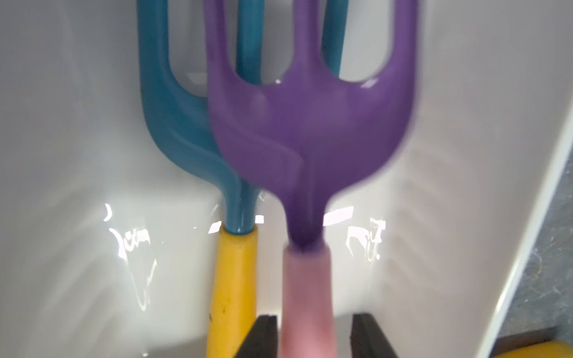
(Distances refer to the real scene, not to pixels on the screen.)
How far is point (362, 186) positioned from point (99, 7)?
12.3cm

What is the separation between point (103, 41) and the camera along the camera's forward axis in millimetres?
100

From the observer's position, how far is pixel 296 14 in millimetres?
100

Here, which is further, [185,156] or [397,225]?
[397,225]

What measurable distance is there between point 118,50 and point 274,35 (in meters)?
0.06

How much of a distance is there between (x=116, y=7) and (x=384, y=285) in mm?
171

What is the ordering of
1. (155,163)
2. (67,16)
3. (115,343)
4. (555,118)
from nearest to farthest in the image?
(555,118)
(67,16)
(155,163)
(115,343)

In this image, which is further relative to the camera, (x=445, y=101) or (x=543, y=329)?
(x=543, y=329)

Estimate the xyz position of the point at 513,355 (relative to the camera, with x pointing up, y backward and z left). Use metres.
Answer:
(-0.133, -0.209, -0.183)

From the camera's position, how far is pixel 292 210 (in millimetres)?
86

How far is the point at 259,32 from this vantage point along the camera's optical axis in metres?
0.10

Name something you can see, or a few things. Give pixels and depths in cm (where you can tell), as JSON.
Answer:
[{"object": "purple rake", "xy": [308, 130]}, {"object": "blue rake", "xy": [168, 109], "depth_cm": 9.9}]

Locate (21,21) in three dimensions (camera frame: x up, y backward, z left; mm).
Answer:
(46, -93, 82)

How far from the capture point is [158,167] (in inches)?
4.70

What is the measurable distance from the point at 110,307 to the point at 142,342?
27mm

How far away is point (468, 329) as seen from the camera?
102mm

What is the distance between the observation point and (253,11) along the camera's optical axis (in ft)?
0.32

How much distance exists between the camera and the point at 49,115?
10.4 cm
